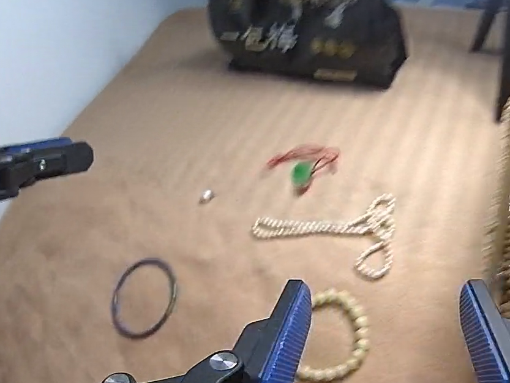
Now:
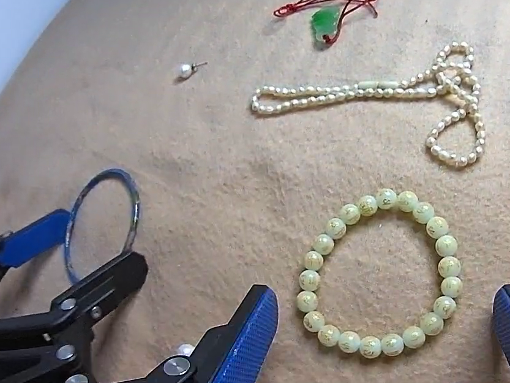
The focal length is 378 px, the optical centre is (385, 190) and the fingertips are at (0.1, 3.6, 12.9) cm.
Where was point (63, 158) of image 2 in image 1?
[109, 240]
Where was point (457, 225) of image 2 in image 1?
[369, 311]
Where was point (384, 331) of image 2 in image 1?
[324, 366]
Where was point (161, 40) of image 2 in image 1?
[185, 163]
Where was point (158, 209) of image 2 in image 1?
[189, 289]
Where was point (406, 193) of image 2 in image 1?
[342, 292]
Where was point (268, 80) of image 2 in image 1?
[263, 214]
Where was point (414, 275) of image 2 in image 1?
[342, 338]
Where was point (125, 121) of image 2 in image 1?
[161, 224]
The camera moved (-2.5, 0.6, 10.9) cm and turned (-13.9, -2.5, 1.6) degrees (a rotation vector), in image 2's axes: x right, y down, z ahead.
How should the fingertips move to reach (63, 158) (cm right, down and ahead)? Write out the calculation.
Same point in image 1: (109, 240)
Lens distortion: too large to triangulate
Depth by eye ≈ 19.2 cm
Right of the camera ≈ -22.5 cm
Down from the camera ≈ -2.3 cm
Offset = (right, down, depth) - fingertips = (-22.5, -2.3, 19.2) - (0.1, 3.6, 12.9) = (-22.6, -5.9, 6.3) cm
Is that point where the fingertips would close? no
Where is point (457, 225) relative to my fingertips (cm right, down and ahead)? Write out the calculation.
Same point in image 1: (369, 311)
Lens distortion: small
Without the rotation = (369, 311) rotated by (13.9, 2.5, -1.6) degrees = (388, 216)
Disparity in x = 388 - 457 = -69 px
Pixels from centre = 388 - 385 = 3 px
Depth = (focal length * move right - pixels from centre * move ahead) / disparity = (378 * (-2.5) - 3 * 10.9) / (-69) = (-945 - 32.7) / (-69) = -977.7 / (-69) = 14.2 cm
Right of the camera = (x - centre x) * depth / focal length = (457 - 385) * 14.2 / 378 = 2.7 cm
Down from the camera = (y - centre y) * depth / focal length = (225 - 190) * 14.2 / 378 = 1.3 cm
Offset = (right, down, depth) - fingertips = (2.7, 1.3, 14.2) - (0.1, 3.6, 12.9) = (2.6, -2.3, 1.3) cm
Is that point where the fingertips would close? no
